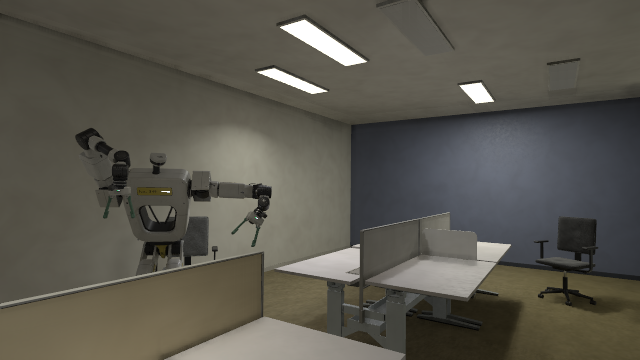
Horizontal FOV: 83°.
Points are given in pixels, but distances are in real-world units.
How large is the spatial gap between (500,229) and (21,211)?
21.552 feet

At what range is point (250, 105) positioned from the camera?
17.635ft

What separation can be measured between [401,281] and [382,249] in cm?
39.2

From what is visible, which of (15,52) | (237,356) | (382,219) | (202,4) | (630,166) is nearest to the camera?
(237,356)

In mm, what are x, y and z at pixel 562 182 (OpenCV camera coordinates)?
(3910, 40, 5867)

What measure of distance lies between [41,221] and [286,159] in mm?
3524

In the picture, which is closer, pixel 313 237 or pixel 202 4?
pixel 202 4

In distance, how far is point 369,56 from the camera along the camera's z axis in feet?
12.614

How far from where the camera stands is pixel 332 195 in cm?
733.0

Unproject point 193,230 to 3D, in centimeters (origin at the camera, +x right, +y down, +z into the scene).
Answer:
(-138.1, 55.1, 397.2)

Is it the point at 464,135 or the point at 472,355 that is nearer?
the point at 472,355

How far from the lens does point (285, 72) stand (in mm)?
4316

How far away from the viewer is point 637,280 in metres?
5.329

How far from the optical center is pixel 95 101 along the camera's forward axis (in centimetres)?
357.0

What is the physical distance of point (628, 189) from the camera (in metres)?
5.418

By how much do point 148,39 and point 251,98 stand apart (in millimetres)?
2030

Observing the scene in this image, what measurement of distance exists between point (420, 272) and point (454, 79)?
277.0 cm

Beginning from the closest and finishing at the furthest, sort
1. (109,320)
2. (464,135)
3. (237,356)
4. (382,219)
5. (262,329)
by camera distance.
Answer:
(109,320), (237,356), (262,329), (464,135), (382,219)

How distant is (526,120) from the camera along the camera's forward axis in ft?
20.228

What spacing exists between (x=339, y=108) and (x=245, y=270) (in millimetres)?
5024

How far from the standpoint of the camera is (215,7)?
2.830 meters

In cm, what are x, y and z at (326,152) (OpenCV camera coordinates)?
(12.8, -54.0, 714.4)

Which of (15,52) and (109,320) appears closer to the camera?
(109,320)
